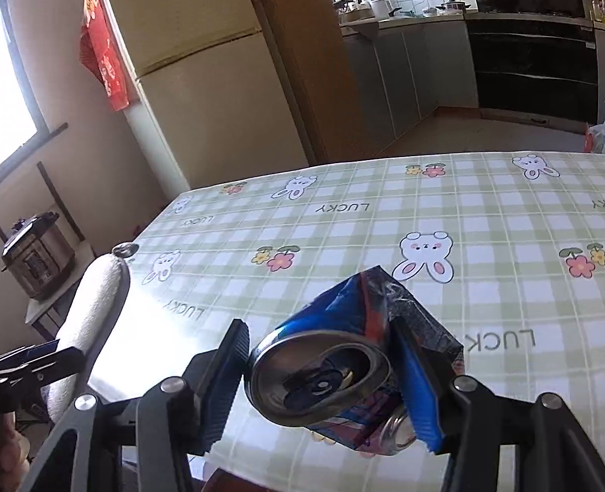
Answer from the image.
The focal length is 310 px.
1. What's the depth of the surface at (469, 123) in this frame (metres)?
1.826
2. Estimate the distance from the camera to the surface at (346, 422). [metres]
0.108
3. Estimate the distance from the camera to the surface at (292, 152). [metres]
1.147
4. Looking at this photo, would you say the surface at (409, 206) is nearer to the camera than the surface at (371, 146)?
Yes.
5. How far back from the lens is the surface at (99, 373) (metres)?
0.387
